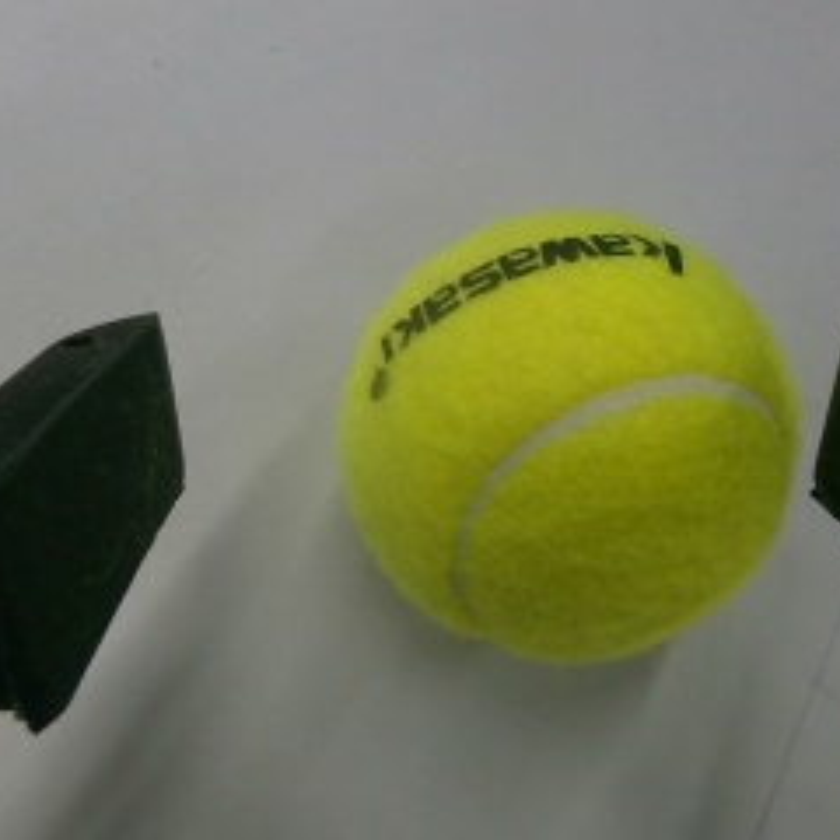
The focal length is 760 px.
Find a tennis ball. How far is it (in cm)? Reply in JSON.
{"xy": [568, 428], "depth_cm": 8.7}
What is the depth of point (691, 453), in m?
0.088
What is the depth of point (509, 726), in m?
0.132
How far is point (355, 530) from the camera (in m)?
0.139
